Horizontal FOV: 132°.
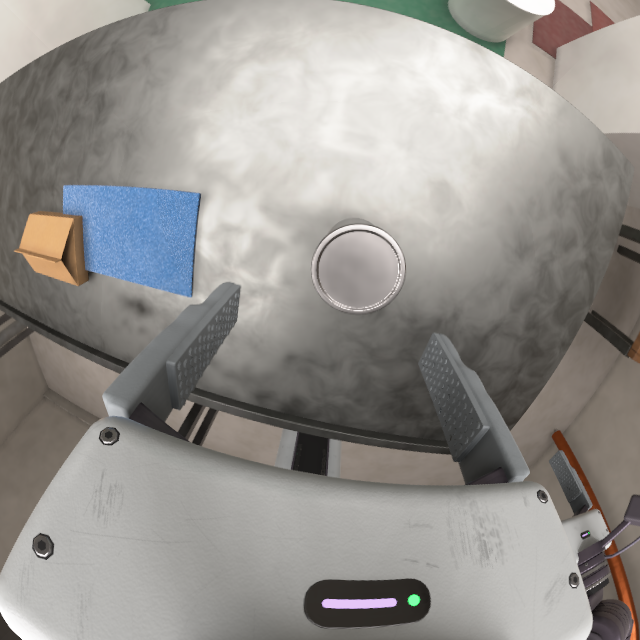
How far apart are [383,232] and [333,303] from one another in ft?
0.28

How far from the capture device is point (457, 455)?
0.09 metres

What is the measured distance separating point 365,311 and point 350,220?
0.11m

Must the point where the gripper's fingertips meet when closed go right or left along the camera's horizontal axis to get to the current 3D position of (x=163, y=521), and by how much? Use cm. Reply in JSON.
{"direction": "left", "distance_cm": 3.1}

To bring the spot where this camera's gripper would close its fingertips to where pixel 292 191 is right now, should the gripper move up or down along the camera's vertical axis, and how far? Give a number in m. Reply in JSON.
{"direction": "up", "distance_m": 0.166}

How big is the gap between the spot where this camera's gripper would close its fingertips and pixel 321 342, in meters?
0.28

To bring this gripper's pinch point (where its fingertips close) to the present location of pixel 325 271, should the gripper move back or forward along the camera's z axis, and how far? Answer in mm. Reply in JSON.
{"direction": "forward", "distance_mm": 115}

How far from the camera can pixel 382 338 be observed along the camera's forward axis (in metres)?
0.41

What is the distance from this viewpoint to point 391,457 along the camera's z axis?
1.84 meters

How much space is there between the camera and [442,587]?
0.03 meters

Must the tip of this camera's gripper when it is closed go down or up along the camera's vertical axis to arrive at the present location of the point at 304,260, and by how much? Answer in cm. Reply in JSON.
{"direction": "up", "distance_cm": 8.4}

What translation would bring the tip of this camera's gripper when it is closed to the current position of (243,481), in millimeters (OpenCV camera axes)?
(-21, 23, -107)

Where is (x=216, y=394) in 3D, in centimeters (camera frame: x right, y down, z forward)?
(-19.8, 14.2, 49.5)

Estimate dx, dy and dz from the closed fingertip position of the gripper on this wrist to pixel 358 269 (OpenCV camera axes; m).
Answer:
(0.028, -0.051, 0.111)

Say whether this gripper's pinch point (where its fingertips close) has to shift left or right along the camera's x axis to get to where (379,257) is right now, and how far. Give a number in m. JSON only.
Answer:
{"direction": "right", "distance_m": 0.047}

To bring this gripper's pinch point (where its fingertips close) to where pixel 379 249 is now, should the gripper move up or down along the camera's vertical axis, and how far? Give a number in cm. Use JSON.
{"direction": "up", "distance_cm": 6.9}

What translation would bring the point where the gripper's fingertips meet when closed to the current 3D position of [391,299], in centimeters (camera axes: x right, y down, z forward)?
(6.2, -2.4, 12.0)

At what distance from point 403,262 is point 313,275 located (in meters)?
0.09

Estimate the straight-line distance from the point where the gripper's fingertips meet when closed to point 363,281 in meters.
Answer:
0.13

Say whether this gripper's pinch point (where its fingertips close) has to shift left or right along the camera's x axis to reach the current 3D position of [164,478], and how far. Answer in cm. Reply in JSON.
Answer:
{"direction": "left", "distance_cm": 3.3}
